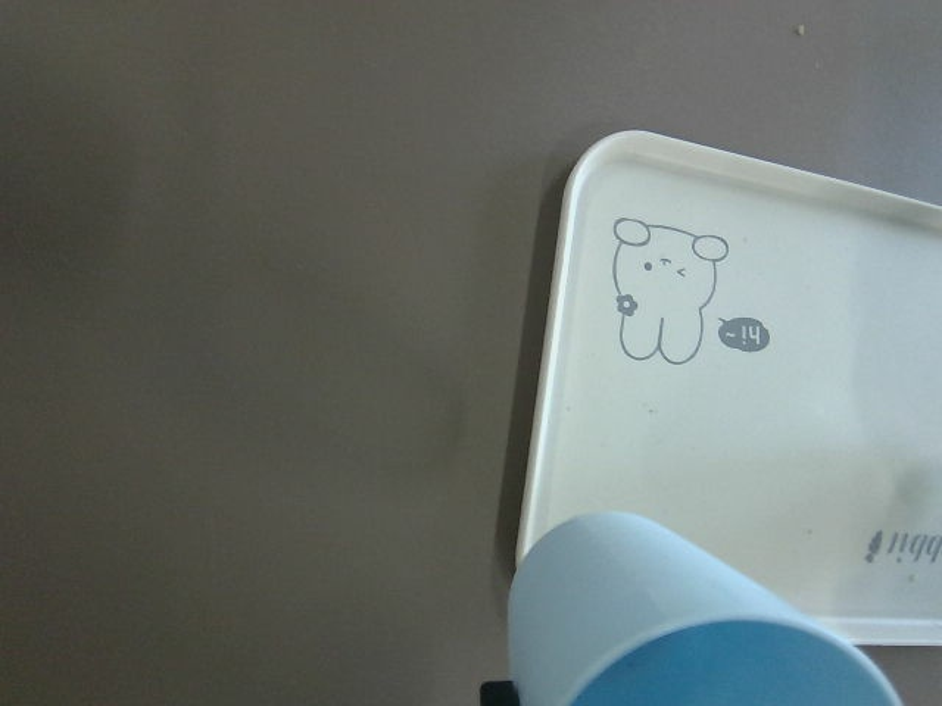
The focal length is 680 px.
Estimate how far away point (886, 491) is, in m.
0.348
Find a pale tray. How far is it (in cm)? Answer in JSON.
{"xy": [546, 443], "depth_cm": 29.7}
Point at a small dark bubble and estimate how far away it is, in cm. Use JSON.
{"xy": [745, 336], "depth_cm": 32.7}
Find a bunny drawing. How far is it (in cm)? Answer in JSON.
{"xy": [663, 287], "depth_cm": 31.5}
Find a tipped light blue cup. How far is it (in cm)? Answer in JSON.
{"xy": [663, 619], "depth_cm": 16.0}
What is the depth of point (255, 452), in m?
0.266
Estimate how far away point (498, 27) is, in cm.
29.6
